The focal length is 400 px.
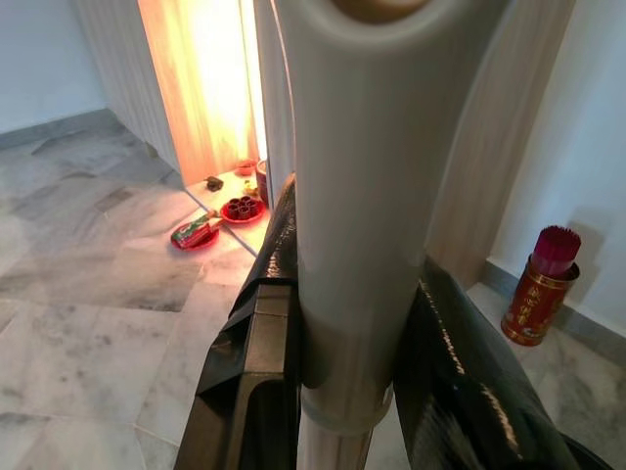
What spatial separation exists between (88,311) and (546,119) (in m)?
1.213

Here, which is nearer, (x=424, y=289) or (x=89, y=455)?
(x=424, y=289)

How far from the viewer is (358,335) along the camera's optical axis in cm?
6.8

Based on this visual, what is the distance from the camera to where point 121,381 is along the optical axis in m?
0.907

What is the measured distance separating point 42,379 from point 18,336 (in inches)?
6.90

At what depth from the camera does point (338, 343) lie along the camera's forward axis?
69mm

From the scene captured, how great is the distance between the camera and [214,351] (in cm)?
6.3

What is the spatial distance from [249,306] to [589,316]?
3.576 feet

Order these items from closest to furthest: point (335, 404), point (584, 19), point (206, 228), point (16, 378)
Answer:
point (335, 404) → point (584, 19) → point (16, 378) → point (206, 228)

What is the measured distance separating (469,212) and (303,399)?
823mm

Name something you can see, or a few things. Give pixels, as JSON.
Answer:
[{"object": "pale wooden broom handle", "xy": [353, 195]}]

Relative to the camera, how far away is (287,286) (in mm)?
70

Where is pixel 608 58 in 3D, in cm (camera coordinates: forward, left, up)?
(73.4, -53.3, 32.5)

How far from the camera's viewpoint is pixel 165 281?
1.152 metres

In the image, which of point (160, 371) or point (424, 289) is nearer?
point (424, 289)

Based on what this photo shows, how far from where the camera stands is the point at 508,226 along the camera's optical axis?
1.003 metres

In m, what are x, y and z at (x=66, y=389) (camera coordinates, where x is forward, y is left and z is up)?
(0.897, 0.574, -0.350)

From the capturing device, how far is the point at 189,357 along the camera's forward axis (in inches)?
37.40
